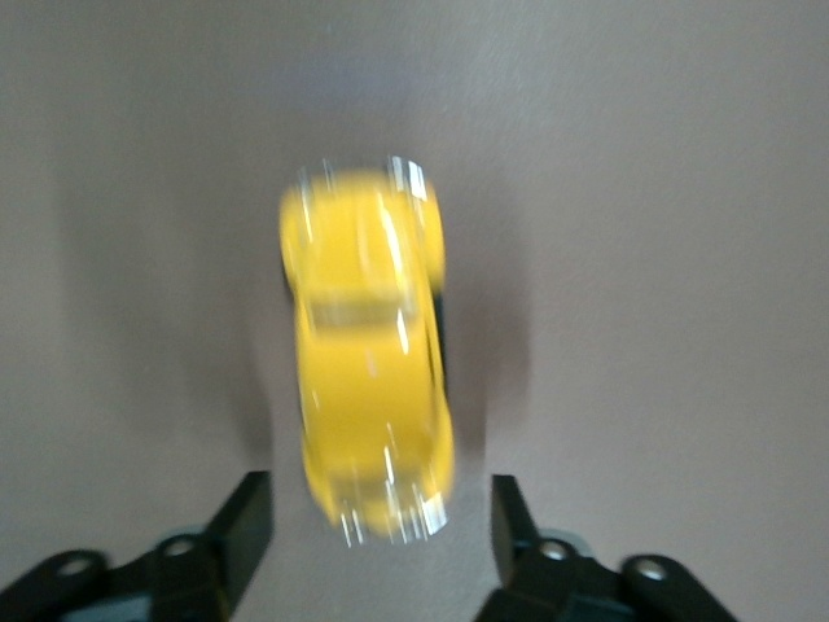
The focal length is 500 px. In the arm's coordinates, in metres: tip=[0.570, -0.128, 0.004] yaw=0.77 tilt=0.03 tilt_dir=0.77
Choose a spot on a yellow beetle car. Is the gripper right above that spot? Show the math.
Yellow beetle car: pixel (360, 232)
Where the gripper would land: (384, 495)
Offset right in the image ≈ -0.004 m
Offset up in the image ≈ 0.083 m
Image right, in the arm's axes = (cos(yaw), sin(yaw)) = (cos(0.77), sin(0.77)) = (0.718, 0.696)
Image up, in the arm's axes = (-sin(yaw), cos(yaw)) = (-0.696, 0.718)
Move = offset right · image right + offset up · image up = -0.004 · (0.718, 0.696) + 0.083 · (-0.696, 0.718) = (-0.061, 0.057) m
New position = tip + move = (0.570, -0.128) + (-0.061, 0.057) = (0.509, -0.071) m
Length of the move = √((-0.061)² + 0.057²) = 0.083 m
Lined up (within 0.02 m)? 0.083 ≥ 0.02, so no
